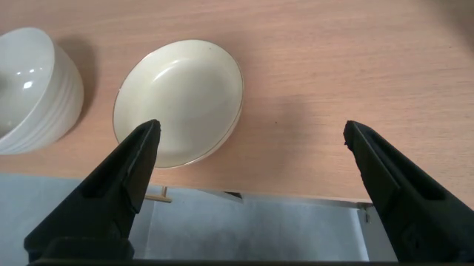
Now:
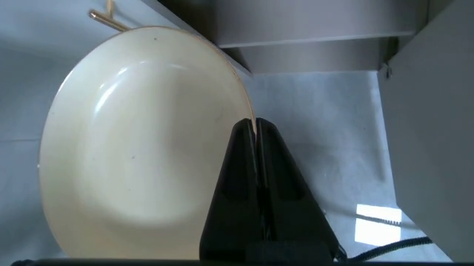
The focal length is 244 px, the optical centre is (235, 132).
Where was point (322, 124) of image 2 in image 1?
[309, 253]
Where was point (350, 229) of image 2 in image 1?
out of view
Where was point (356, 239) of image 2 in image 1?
out of view
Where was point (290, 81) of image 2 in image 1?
[278, 206]
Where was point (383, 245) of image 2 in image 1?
out of view
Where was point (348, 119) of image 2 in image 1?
[335, 250]
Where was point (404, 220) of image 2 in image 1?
out of view
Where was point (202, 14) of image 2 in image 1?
hidden
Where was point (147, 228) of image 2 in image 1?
out of view
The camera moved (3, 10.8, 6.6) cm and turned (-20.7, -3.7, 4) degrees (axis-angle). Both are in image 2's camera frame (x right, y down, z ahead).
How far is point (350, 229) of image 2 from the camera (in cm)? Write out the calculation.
Same point in image 1: out of view, so can't triangulate
Depth by eye ≈ 84.2 cm
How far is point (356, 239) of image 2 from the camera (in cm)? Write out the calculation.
Same point in image 1: out of view, so can't triangulate
Depth by eye ≈ 84.0 cm
